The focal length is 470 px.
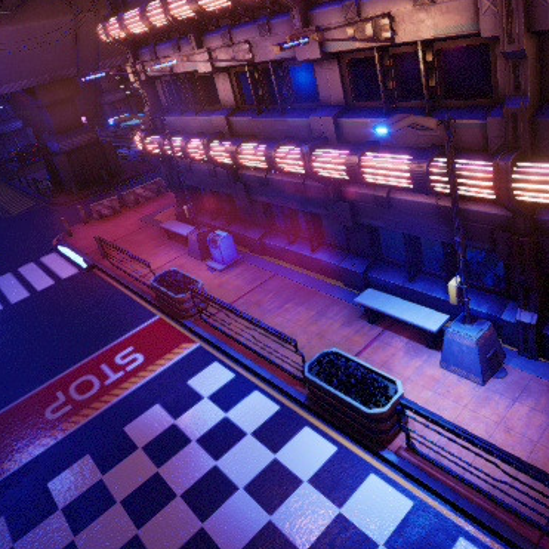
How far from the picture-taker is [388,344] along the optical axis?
1229 centimetres

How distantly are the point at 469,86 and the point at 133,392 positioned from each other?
11278mm

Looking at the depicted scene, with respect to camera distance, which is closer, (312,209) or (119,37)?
(312,209)

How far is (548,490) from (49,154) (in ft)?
116

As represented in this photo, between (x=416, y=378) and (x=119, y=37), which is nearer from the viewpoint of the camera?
(x=416, y=378)

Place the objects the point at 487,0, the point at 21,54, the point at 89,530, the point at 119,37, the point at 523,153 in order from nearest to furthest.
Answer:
1. the point at 487,0
2. the point at 523,153
3. the point at 89,530
4. the point at 119,37
5. the point at 21,54

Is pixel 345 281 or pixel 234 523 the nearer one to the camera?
pixel 234 523

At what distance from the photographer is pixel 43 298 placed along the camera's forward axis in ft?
65.0

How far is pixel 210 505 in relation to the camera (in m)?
10.0

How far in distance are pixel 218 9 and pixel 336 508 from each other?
12186 millimetres

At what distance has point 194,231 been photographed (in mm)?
18909

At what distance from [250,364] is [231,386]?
28.4 inches

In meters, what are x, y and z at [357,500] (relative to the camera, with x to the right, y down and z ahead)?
(1.52, 3.98, 9.33)

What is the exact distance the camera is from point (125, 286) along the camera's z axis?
18886 mm

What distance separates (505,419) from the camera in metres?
9.68

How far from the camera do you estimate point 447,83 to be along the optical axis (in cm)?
974

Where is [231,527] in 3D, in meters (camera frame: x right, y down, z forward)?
(-0.76, 4.48, 9.54)

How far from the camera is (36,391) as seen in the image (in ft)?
47.7

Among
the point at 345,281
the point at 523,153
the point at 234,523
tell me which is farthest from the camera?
the point at 345,281

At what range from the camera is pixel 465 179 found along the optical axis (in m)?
8.93

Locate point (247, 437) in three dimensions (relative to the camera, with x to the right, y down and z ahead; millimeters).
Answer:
(-562, 3458, 11190)

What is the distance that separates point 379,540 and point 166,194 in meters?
22.6

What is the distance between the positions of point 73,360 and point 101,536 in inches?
258
